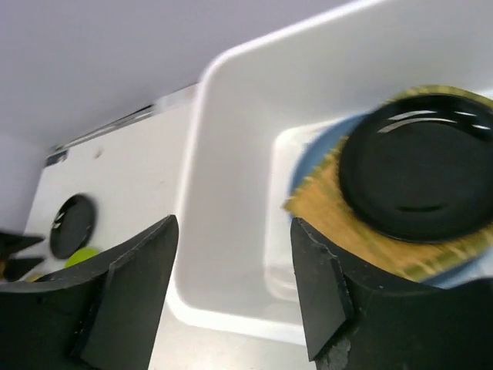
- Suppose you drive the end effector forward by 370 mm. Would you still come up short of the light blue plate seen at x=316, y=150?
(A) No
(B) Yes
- A
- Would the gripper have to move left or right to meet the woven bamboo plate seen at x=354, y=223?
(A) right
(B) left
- A
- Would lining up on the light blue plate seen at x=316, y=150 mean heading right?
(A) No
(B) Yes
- B
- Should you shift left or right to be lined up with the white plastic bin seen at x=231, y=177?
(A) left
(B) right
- A
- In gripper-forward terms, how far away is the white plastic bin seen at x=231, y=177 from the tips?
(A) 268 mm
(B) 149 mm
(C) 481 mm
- B
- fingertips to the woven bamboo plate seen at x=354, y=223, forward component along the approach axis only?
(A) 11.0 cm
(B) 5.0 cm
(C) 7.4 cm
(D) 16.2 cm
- C
